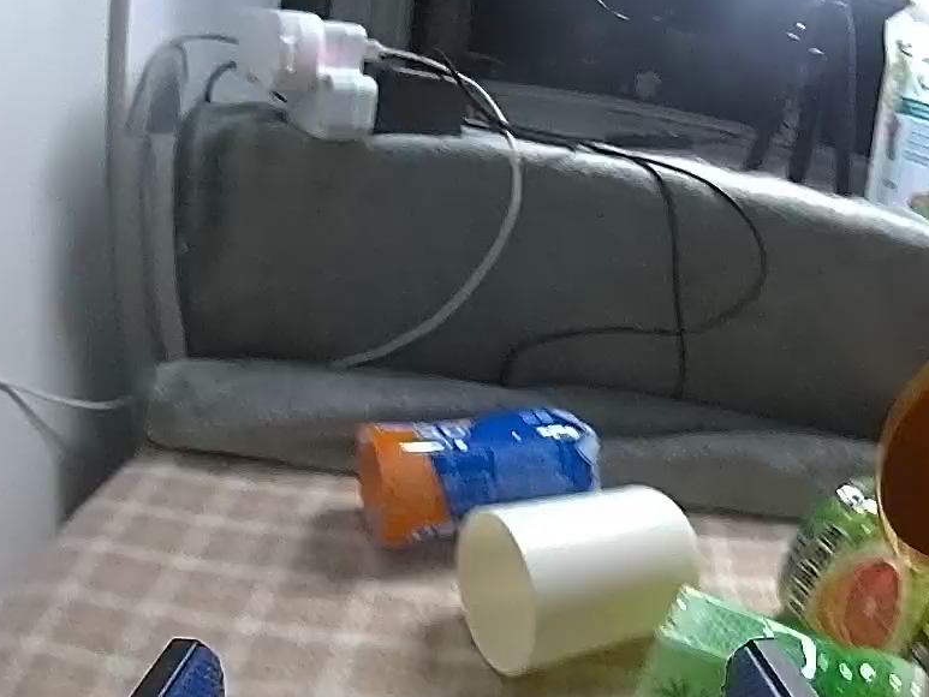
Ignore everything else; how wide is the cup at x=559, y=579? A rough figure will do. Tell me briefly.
A grasp on the cup at x=559, y=579 requires a jaw opening of about 7 centimetres.

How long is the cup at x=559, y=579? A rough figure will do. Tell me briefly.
Judging from the image, the cup at x=559, y=579 is about 11 centimetres long.

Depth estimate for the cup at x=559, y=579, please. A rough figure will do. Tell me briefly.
In this image, the depth of the cup at x=559, y=579 is roughly 29 centimetres.

